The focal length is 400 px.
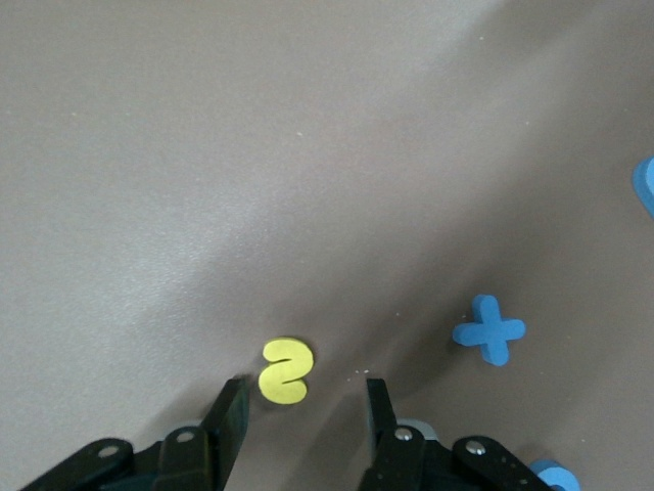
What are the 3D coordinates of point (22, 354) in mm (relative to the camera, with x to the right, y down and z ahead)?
(-115, 39, 147)

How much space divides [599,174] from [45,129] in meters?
0.245

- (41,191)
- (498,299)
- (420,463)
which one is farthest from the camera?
(498,299)

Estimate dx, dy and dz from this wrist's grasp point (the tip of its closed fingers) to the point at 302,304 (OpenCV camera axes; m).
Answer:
(-0.001, -0.040, 0.000)

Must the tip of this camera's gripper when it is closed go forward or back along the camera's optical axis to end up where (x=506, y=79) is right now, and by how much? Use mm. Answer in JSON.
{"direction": "forward", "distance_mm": 22}

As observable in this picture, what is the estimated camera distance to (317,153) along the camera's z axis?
0.170 m

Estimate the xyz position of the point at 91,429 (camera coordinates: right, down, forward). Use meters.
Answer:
(-0.090, 0.068, 0.148)

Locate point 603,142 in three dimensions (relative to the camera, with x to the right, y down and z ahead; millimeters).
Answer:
(133, -52, 191)

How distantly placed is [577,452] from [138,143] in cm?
23.2

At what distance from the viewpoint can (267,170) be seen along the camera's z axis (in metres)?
0.166

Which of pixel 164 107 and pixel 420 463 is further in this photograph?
pixel 164 107

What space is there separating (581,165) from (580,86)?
0.039 m

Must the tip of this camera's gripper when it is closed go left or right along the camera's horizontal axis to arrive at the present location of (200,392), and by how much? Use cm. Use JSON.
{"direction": "left", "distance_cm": 4.1}

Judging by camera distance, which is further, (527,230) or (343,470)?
(527,230)

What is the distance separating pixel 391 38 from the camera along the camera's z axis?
180mm

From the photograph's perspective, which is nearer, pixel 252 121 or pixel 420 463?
pixel 420 463

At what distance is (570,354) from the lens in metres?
0.179

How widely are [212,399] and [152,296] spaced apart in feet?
0.154

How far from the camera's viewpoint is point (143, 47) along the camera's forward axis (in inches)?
6.43

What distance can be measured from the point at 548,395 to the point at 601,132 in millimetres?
128

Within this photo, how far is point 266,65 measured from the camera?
170mm

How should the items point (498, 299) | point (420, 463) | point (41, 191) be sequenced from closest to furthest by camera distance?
1. point (420, 463)
2. point (41, 191)
3. point (498, 299)

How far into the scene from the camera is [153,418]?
15.2 centimetres

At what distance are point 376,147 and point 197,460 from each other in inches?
5.30

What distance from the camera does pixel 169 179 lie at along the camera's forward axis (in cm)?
16.0

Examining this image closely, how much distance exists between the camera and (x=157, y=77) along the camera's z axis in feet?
0.535

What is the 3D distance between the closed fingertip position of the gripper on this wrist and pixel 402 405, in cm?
4.1
